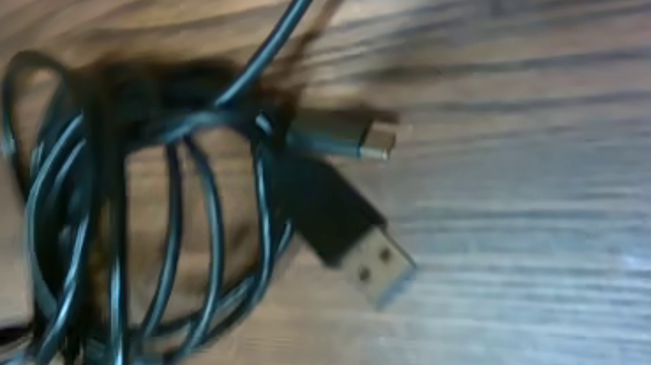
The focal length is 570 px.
Prompt: Work out how long the small connector at (327, 133) is.
Response: roughly 2.9 cm

Prompt: What's the camera depth reading for the small connector at (327, 133)?
Response: roughly 15.6 cm

